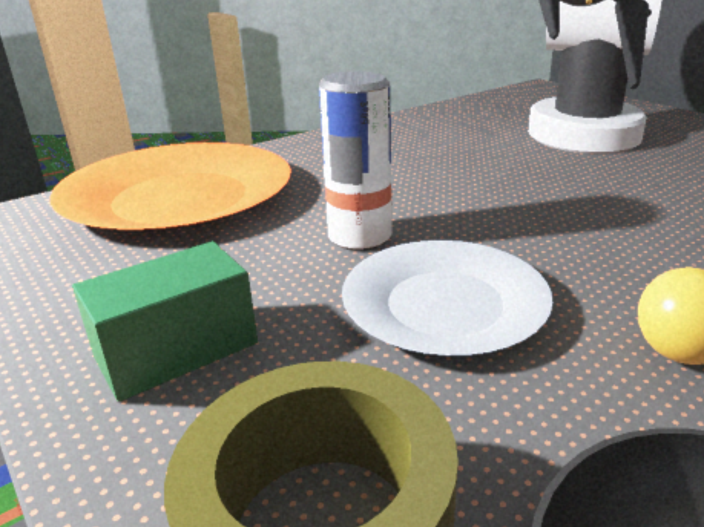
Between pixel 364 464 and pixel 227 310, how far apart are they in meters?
0.125

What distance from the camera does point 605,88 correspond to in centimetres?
64.4

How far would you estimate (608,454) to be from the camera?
23.8 centimetres

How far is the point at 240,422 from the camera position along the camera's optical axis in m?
0.256

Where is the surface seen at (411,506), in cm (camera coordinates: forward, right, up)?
(21.4, 2.2, -8.7)

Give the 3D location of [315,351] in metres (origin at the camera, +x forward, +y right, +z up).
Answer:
(0.370, -0.022, -0.054)

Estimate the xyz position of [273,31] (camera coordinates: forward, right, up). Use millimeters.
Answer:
(2669, -354, 1054)

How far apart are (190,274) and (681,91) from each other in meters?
0.824

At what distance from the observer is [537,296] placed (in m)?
0.387

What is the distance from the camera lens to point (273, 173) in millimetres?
591

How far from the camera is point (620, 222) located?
504 mm

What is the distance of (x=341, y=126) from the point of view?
42.6cm

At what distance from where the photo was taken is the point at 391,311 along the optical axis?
1.298 ft

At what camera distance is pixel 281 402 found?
26.9cm

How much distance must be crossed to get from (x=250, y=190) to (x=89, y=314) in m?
0.278
